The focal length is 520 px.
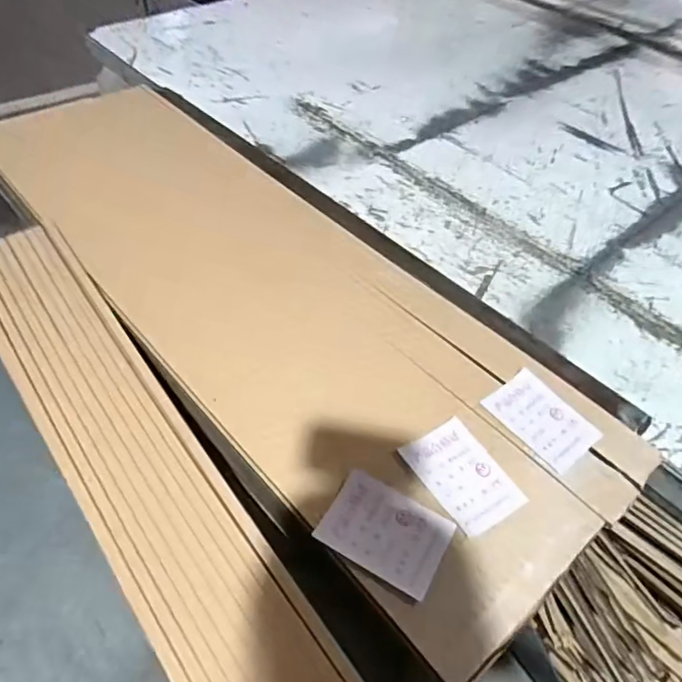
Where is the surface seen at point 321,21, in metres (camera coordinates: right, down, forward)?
(-0.059, -0.918, 1.545)

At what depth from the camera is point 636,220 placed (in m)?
0.96

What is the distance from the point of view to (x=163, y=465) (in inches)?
19.14

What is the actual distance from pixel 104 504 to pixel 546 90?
4.450 feet

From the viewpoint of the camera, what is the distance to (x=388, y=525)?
0.46 m

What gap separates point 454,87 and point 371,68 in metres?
0.22

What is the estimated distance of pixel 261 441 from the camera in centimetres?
51.4

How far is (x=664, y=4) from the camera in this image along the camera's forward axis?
180.4 centimetres

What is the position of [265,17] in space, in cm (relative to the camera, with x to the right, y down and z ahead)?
(-21.4, -90.9, 150.8)

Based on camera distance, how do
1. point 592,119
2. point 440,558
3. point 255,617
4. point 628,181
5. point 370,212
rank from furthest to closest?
point 592,119
point 628,181
point 370,212
point 440,558
point 255,617

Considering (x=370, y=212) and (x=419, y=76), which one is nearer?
(x=370, y=212)

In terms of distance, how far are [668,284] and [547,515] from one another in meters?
0.55

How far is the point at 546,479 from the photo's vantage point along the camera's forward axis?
0.50 metres

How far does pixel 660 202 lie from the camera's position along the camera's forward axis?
1.00 meters

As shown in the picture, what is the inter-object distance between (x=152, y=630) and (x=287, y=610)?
0.10 metres

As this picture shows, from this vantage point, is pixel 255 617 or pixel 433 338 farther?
pixel 433 338

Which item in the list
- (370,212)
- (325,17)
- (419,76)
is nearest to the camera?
(370,212)

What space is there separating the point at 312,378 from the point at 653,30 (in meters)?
1.70

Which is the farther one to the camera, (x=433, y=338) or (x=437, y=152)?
(x=437, y=152)

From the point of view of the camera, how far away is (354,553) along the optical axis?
0.44 metres

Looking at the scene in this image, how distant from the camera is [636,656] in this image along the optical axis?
115.3cm

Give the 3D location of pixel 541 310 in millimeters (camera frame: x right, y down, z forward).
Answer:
(298, -45, 789)

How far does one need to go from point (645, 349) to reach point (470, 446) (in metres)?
0.39
